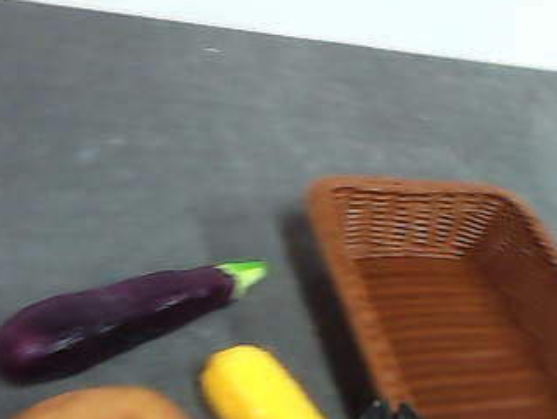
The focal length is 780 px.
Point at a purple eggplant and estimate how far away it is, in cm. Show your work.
Location: (71, 331)
Endpoints: (120, 283), (137, 343)
Apparent size = √((137 − 120)² + (343 − 283)²) = 62 px
Actual size ≈ 3.6 cm
Depth = focal length × actual size / apparent size = 780 × 3.6 / 62 = 45.3 cm
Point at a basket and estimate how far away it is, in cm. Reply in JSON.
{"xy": [474, 322], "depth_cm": 59.9}
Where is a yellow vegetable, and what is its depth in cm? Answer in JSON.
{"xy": [263, 407], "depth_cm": 43.0}
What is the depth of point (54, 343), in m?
0.413
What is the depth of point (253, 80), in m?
0.747
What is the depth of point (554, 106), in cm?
95.5
